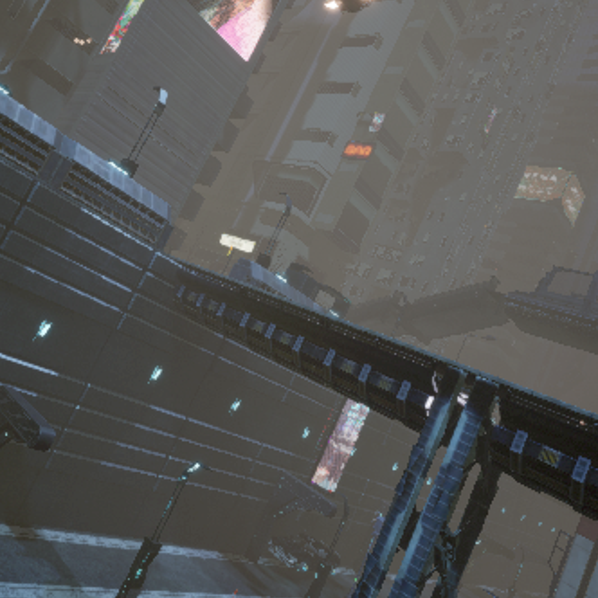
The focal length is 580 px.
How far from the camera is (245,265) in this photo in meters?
29.6

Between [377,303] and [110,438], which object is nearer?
[110,438]

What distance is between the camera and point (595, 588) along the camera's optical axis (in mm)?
34238

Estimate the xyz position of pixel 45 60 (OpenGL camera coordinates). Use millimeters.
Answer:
(-14817, 13993, -30485)

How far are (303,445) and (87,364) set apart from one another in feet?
53.0

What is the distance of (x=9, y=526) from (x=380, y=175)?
5055cm

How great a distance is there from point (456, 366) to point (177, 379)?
1374 centimetres

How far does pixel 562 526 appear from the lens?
79157mm

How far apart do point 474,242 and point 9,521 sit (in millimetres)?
65288

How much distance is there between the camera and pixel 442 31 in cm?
6420

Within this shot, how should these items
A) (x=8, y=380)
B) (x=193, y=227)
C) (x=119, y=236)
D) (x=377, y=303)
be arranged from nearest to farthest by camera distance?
(x=8, y=380) < (x=119, y=236) < (x=377, y=303) < (x=193, y=227)

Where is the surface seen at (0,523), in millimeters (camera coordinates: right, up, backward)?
(-11439, -8460, -21614)

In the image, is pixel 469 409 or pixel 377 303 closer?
pixel 469 409

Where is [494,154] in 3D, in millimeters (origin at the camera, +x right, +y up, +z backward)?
(23384, 18310, -73803)

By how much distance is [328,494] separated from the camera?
35.5m

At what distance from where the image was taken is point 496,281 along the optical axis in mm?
43855

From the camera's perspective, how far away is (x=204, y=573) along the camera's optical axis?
27962mm

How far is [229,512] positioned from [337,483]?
29.9ft

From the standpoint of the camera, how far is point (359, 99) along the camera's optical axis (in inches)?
2398

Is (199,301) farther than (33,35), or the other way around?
(33,35)

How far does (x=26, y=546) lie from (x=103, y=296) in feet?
31.2

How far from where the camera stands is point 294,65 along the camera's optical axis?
6622 centimetres

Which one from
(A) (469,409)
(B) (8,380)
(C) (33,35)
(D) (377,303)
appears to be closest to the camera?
(A) (469,409)
